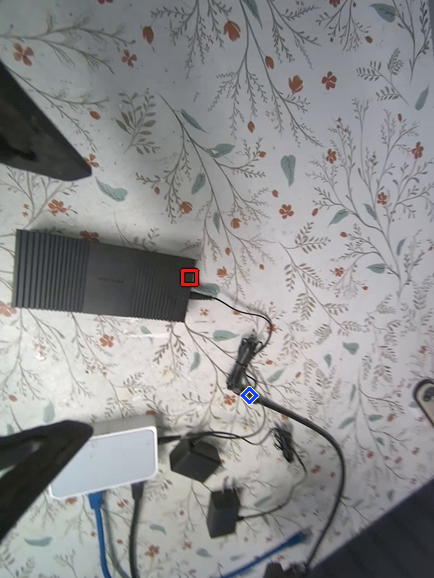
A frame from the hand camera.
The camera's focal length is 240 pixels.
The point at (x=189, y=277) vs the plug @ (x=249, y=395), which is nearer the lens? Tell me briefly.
The point at (x=189, y=277) sits closer.
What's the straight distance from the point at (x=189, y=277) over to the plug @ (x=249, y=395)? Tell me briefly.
The distance is about 177 mm.
